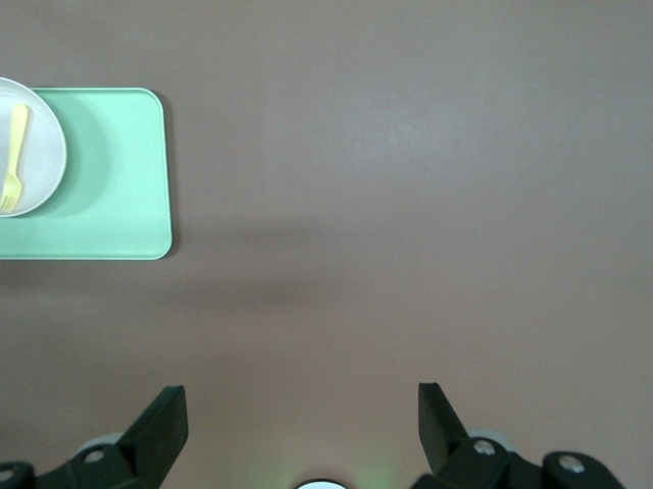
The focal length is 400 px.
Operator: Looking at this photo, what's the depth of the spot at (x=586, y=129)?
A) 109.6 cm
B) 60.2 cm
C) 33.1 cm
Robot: B)
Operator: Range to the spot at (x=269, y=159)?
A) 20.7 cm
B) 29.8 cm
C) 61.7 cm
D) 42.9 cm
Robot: C)
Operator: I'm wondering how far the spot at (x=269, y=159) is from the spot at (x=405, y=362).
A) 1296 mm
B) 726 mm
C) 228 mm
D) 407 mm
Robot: D)
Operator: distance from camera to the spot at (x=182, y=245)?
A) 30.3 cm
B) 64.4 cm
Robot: B)
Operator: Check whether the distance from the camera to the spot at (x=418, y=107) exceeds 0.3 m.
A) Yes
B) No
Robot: A)
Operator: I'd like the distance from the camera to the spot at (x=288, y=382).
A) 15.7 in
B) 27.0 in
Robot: B)
